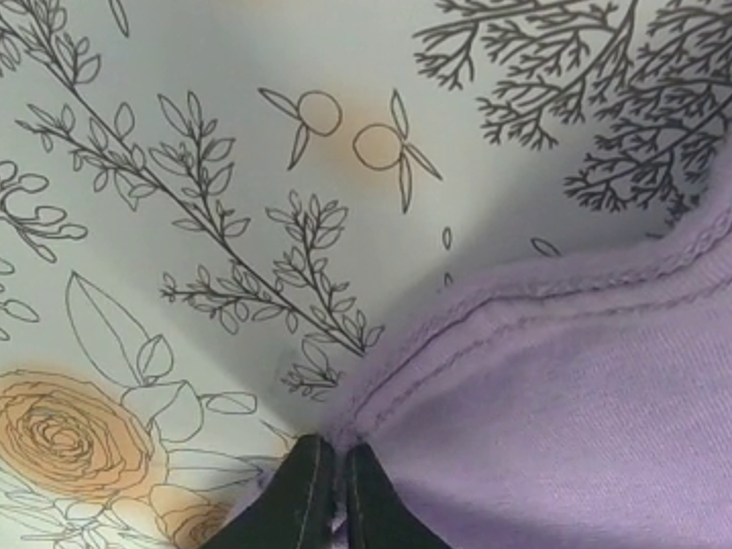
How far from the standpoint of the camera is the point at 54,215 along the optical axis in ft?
0.409

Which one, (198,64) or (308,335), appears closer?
(198,64)

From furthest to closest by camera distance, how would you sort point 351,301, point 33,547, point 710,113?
1. point 33,547
2. point 351,301
3. point 710,113

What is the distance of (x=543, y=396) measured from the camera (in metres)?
0.128

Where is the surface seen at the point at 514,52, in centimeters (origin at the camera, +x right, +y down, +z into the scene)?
(1.8, -2.7, 10.1)

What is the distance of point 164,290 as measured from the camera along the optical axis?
13.1 centimetres

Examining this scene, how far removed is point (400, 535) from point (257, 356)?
5.2 centimetres

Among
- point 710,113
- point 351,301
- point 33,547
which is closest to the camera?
point 710,113

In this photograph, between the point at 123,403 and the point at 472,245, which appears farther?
the point at 123,403

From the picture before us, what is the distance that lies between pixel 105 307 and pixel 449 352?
0.192 feet

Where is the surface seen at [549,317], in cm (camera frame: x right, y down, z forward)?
(2.7, 0.6, 11.8)

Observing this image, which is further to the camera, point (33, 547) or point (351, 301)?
point (33, 547)

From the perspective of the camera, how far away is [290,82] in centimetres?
10.7

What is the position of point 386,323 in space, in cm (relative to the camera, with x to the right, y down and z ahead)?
(0.3, 0.8, 12.9)

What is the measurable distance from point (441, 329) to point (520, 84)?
0.039 meters

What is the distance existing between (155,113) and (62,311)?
0.145 feet

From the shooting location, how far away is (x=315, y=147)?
112 mm

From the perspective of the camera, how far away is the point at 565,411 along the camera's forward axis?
0.423ft

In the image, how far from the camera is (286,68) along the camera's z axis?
10.6 cm

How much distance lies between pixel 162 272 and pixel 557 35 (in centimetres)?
6.9

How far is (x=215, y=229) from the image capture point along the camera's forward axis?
12.2 cm

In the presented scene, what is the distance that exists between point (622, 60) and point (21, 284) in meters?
0.099

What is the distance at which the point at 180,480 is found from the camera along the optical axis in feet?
0.526
